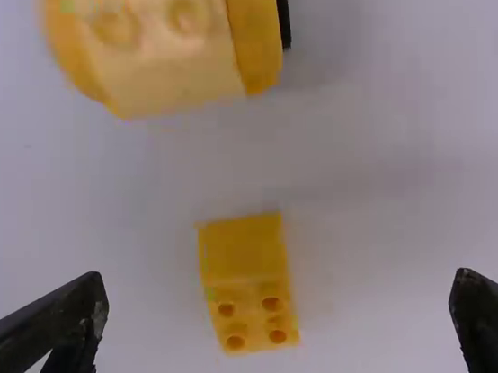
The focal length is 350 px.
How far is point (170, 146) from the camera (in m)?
0.125
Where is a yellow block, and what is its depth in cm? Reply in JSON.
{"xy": [249, 283], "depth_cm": 12.0}
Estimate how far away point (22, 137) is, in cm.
12.1
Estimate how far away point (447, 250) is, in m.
0.147
